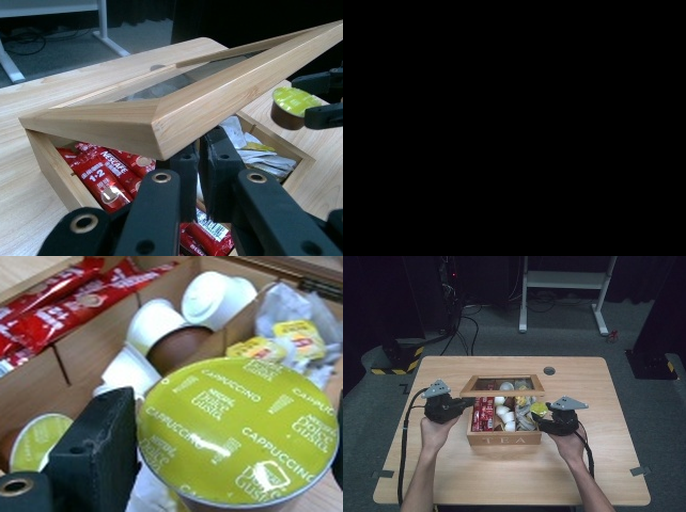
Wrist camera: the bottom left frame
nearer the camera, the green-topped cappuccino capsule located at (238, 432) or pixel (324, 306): The green-topped cappuccino capsule located at (238, 432).
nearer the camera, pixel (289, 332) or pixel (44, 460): Pixel (44, 460).
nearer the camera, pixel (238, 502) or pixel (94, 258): Pixel (238, 502).
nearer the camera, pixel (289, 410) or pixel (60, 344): Pixel (289, 410).
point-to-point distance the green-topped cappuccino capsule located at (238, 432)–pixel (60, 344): 16.9 centimetres.
